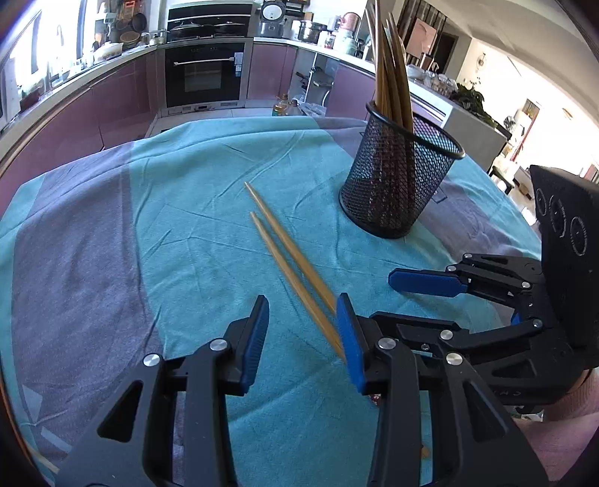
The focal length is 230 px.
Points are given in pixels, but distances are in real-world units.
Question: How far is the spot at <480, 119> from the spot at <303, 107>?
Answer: about 1246 millimeters

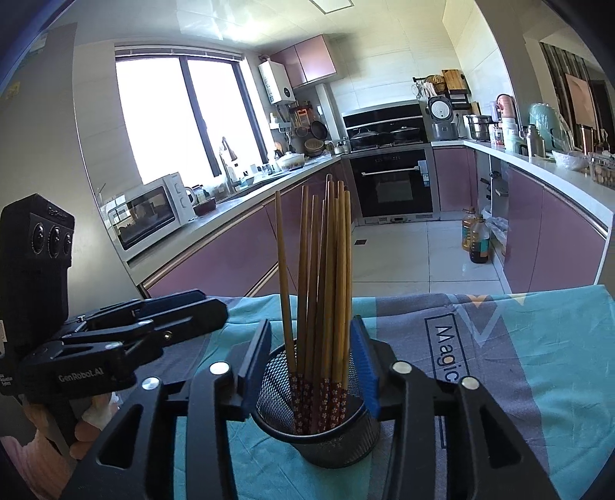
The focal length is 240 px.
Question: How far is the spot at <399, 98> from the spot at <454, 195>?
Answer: about 1261 millimeters

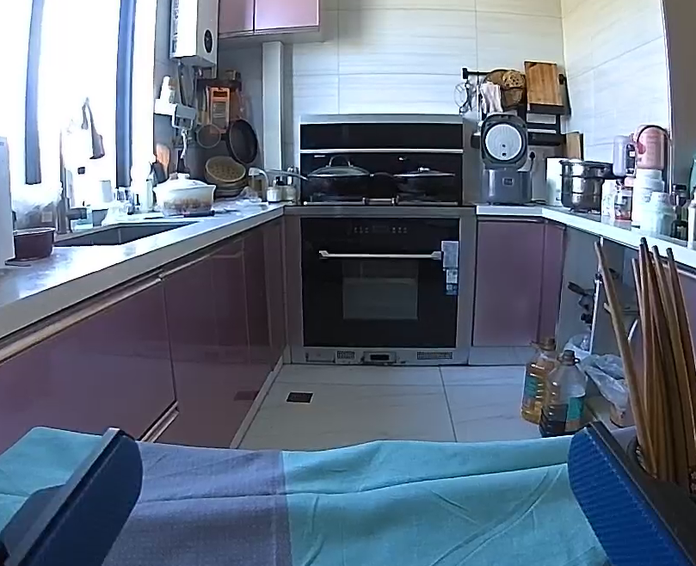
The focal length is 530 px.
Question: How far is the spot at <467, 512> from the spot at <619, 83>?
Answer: about 2322 millimeters

